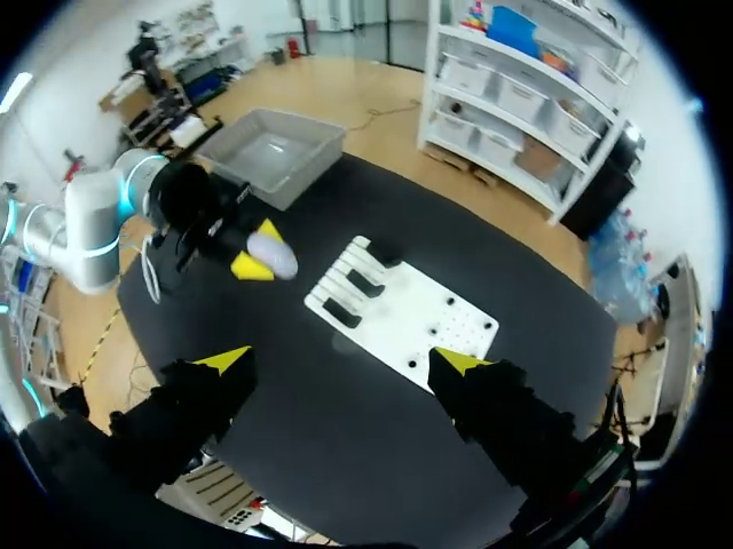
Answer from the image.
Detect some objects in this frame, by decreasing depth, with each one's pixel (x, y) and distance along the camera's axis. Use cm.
1. white storage box: [452, 128]; 131.2 cm
2. white shelf: [538, 191]; 122.2 cm
3. white storage box: [499, 142]; 114.7 cm
4. cardboard box: [537, 159]; 114.7 cm
5. white shelf: [483, 104]; 100.7 cm
6. gray plastic bin: [281, 154]; 57.1 cm
7. white perforated board: [415, 315]; 37.0 cm

